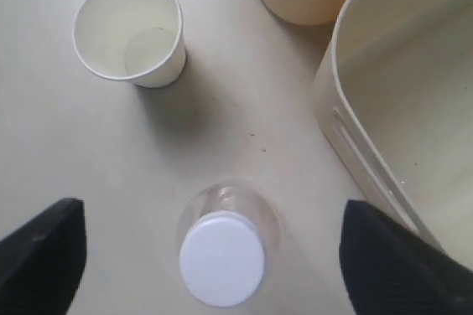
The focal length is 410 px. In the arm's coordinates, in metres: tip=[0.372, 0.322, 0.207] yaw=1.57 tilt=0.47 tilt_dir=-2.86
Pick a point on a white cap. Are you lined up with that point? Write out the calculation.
White cap: pixel (220, 258)
Where the gripper would land: (248, 182)
Error right in the picture ≈ -0.005 m
Error up in the picture ≈ -0.024 m
Picture right, in the arm's axes = (cos(yaw), sin(yaw)) = (cos(1.57), sin(1.57)) = (0.001, 1.000)
Picture up, in the arm's axes = (-sin(yaw), cos(yaw)) = (-1.000, 0.001)
Move = error right × picture right + error up × picture up = -0.005 × (0.001, 1.000) + (-0.024) × (-1.000, 0.001) = (0.024, -0.005) m
New position = tip + move = (0.372, 0.322) + (0.024, -0.005) = (0.396, 0.317) m
Distance to move = √(0.024² + (-0.005)²) = 0.025 m
Lined up (within 0.02 m)? 0.025 ≥ 0.02, so no
